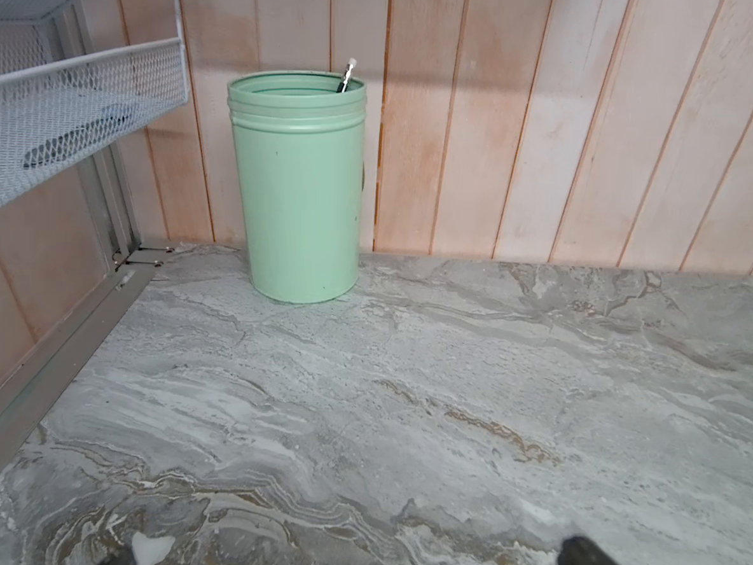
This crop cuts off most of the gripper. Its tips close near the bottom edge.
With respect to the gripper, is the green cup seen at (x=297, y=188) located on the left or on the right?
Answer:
left
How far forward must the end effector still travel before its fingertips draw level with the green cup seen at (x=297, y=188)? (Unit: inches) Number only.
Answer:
10.7
